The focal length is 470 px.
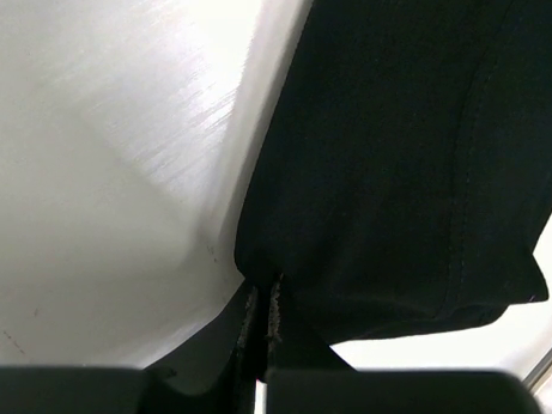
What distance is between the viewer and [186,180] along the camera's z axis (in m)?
0.121

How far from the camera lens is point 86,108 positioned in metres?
0.101

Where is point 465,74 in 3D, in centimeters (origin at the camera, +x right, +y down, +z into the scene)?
(6.4, -4.5, 15.9)

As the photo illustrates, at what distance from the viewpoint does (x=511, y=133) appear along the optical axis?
18.6cm

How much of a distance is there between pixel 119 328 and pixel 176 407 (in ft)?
0.298

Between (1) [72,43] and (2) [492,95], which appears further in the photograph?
(2) [492,95]

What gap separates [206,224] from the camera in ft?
0.425

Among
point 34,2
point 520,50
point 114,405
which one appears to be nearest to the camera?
point 114,405

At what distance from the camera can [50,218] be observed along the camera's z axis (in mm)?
105

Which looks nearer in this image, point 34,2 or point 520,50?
point 34,2

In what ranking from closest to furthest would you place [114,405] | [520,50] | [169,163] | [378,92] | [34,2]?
[114,405] < [34,2] < [169,163] < [378,92] < [520,50]

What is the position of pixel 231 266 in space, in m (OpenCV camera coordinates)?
(-0.013, 0.018, 0.140)

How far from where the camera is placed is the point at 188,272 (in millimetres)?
132

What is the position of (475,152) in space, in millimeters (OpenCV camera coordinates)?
(76, -20, 177)

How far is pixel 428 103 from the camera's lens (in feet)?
0.504

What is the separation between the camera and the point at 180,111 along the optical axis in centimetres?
11.3

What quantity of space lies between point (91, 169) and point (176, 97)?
0.083 feet

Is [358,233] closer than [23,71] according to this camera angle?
No

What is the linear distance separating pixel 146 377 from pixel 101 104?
0.263 feet

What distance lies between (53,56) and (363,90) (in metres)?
0.080

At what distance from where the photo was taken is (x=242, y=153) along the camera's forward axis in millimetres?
127

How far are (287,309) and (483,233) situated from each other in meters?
0.124
